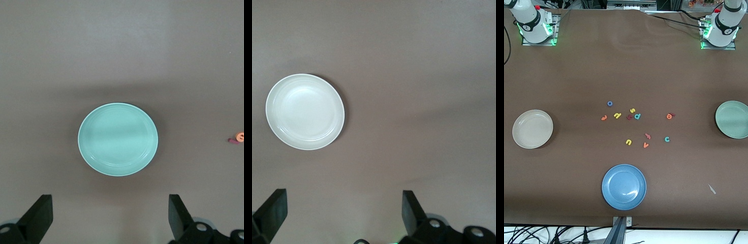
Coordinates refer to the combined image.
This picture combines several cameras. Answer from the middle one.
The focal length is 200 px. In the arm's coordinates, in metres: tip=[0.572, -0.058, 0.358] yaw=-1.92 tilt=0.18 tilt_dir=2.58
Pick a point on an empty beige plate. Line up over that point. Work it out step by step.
Empty beige plate: at (305, 111)
Where the gripper would land: (358, 106)
Error right in the image ≈ -0.139 m
Error up in the image ≈ -0.011 m
Image right, in the arm's axes = (cos(yaw), sin(yaw)) = (cos(-1.92), sin(-1.92)) = (-0.342, -0.940)
Image up, in the arm's axes = (-sin(yaw), cos(yaw)) = (0.940, -0.342)
Move = error right · image right + error up · image up = -0.139 · (-0.342, -0.940) + (-0.011) · (0.940, -0.342) = (0.037, 0.134) m
Goal = tip + move = (0.572, -0.058) + (0.037, 0.134) = (0.609, 0.076) m
Distance to move = √(0.037² + 0.134²) = 0.139 m
Lined up before moving (within 0.02 m)? 0.139 ≥ 0.02, so no
